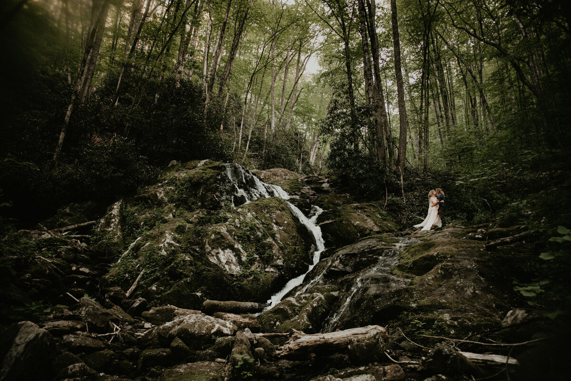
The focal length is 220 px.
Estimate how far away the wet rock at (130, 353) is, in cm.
383.2
